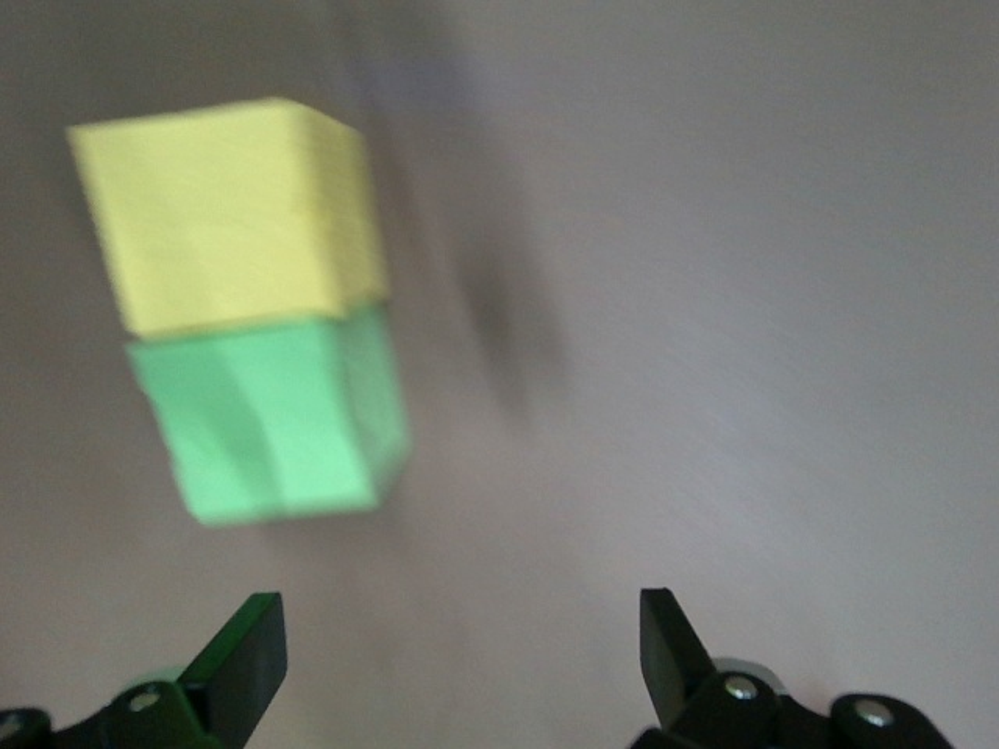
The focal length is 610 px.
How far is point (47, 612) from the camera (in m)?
0.27
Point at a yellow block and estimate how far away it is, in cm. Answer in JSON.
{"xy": [234, 209], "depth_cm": 16.6}
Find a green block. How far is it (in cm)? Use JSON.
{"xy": [283, 417], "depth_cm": 18.1}
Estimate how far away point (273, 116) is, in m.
0.16
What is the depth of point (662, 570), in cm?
25.5
